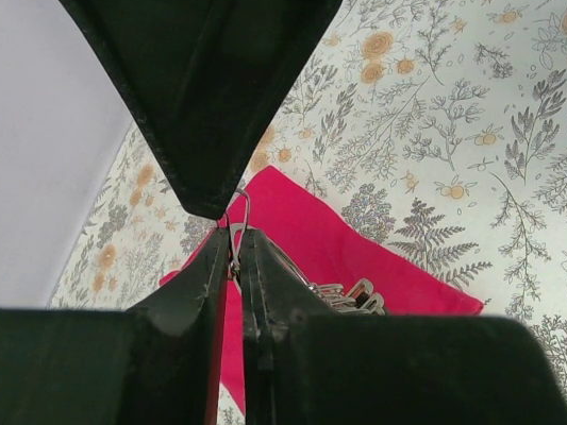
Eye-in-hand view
How far is the magenta cloth at (x=329, y=251) laterally from where the fingertips are? A rough figure will do.
9 centimeters to the right
remaining TCP advance to the magenta cloth at (x=329, y=251)? A rough figure will do.
~13 centimeters
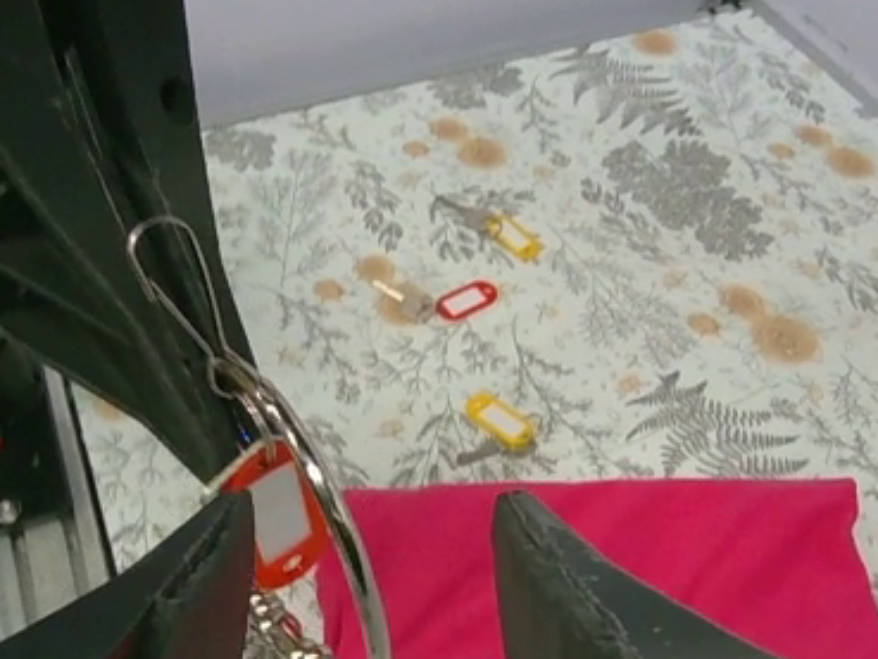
How far is the red tag at (x=289, y=517) laterally from where the fingertips are? A rough figure will do.
2 centimeters to the left
remaining TCP advance to the magenta cloth at (x=760, y=557)? A rough figure will do.
~18 centimeters
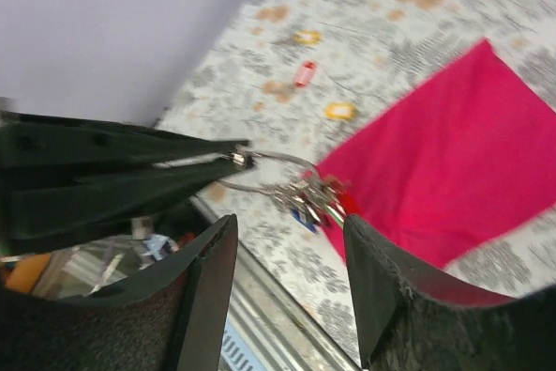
How far is the yellow tag at (x=344, y=111) laterally from where the fingertips are? A rough figure will do.
8 centimeters to the right
remaining TCP advance to the magenta cloth at (x=470, y=157)? A rough figure will do.
~21 centimeters
